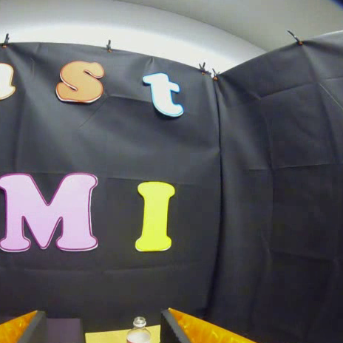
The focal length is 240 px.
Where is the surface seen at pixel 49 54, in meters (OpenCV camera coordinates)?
(-0.480, -0.646, 0.884)

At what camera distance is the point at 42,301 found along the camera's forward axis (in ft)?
2.104

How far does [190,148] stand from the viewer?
1.126m

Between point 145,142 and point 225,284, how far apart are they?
2.661 feet

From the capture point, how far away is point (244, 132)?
1.149 m

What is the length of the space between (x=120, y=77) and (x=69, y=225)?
2.557ft

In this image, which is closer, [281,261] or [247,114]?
[281,261]

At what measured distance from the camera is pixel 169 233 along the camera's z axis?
3.163 feet

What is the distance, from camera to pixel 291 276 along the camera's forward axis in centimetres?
80.4

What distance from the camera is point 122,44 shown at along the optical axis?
1.159 metres

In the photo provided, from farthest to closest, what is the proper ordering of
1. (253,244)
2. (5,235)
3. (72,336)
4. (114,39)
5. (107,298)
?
(114,39) > (253,244) > (107,298) > (5,235) > (72,336)

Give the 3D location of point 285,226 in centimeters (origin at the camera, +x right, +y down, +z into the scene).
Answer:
(48.0, 22.2, 89.2)

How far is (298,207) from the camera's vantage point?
86.5 centimetres

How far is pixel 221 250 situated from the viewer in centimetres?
107.0

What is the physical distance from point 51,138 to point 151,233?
569 mm

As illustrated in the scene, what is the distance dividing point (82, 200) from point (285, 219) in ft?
2.627

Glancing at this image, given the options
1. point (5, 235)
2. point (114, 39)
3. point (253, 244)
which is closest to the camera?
point (5, 235)

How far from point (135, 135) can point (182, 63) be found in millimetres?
670

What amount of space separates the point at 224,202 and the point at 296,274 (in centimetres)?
51.3

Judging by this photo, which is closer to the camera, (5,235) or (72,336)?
(72,336)

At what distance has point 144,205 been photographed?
933 mm

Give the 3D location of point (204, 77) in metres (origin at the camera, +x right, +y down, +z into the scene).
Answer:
(0.231, -0.630, 1.328)

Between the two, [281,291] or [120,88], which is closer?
[281,291]
